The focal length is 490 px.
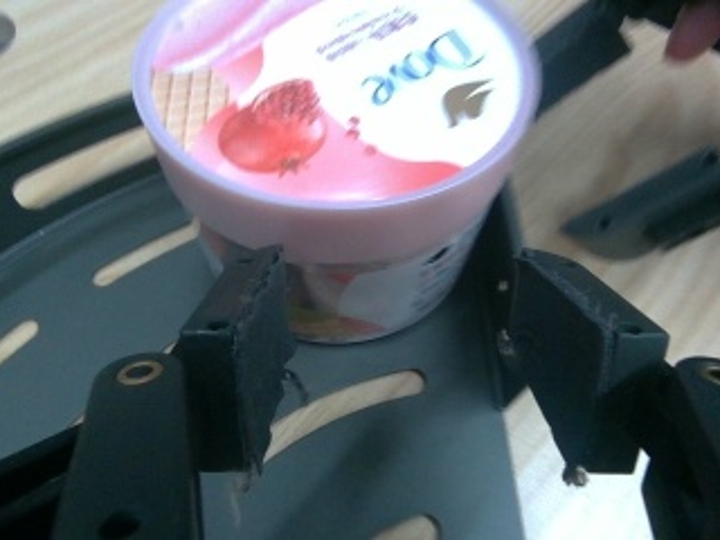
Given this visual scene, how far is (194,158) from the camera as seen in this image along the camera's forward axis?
0.334 feet

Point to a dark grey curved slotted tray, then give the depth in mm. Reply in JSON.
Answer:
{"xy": [23, 327], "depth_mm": 154}

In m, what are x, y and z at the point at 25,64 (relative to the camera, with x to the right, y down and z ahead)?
(-0.154, -0.095, 0.222)

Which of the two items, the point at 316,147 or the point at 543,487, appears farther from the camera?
the point at 543,487

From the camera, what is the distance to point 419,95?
11.3cm

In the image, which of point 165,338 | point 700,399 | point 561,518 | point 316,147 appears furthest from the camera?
point 165,338

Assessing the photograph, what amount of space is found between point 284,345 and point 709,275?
0.538 feet

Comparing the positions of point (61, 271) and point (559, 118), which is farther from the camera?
point (559, 118)

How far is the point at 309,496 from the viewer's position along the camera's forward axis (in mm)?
133

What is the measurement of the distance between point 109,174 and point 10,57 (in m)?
0.109

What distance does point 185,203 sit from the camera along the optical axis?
0.115 meters

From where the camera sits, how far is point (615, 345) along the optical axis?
0.233 feet

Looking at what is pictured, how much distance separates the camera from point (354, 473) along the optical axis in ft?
0.447

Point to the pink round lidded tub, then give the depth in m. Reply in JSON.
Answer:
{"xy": [334, 145], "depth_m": 0.105}

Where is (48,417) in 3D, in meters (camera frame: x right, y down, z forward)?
(-0.091, 0.043, 0.141)

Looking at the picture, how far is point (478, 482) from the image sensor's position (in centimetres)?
13.6

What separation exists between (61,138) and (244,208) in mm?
89

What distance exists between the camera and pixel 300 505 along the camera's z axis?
13.1 centimetres

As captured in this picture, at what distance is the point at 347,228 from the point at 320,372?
0.211 ft
